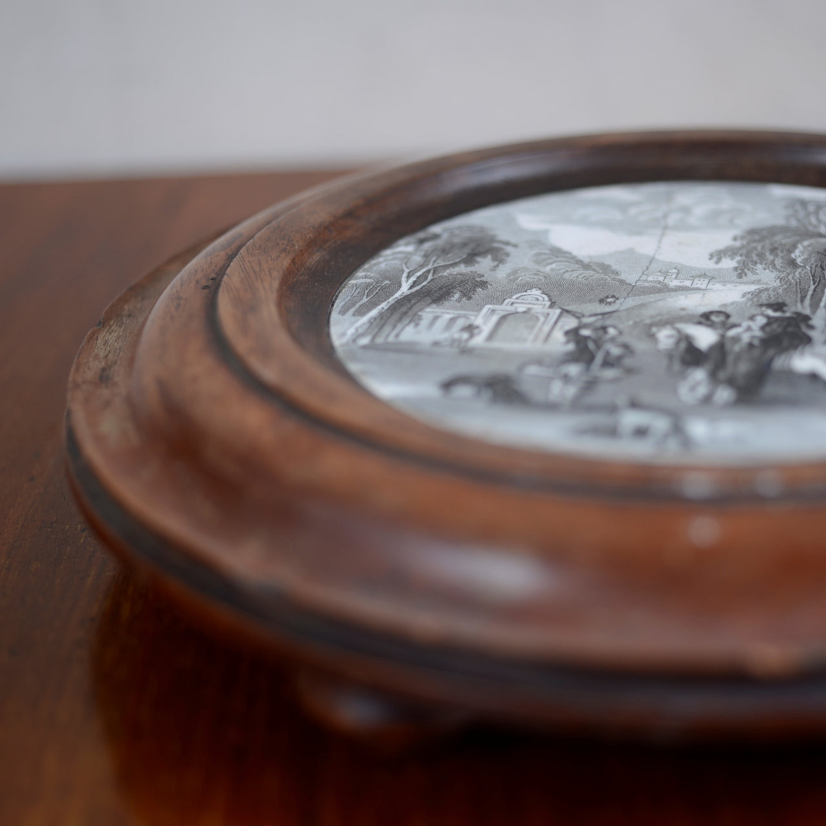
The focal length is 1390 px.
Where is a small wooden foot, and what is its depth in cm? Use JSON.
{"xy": [372, 713], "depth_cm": 22.4}
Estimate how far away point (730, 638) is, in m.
0.204
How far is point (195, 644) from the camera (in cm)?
26.8
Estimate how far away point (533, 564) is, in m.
0.212
